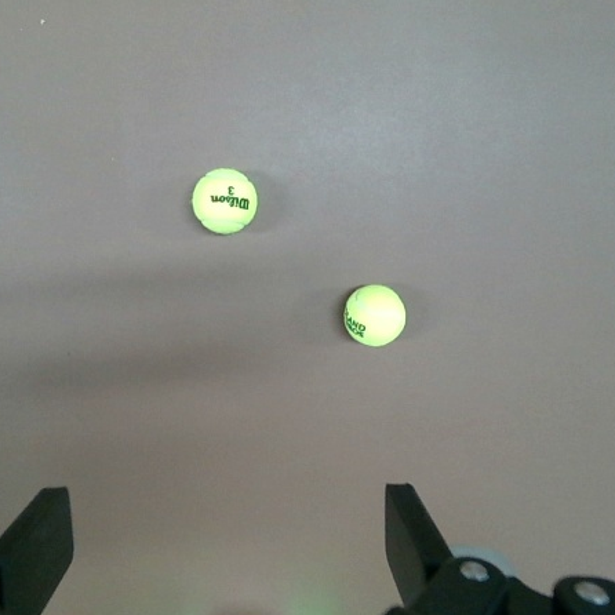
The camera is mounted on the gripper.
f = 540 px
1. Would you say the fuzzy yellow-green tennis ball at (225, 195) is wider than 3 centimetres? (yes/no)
Yes.
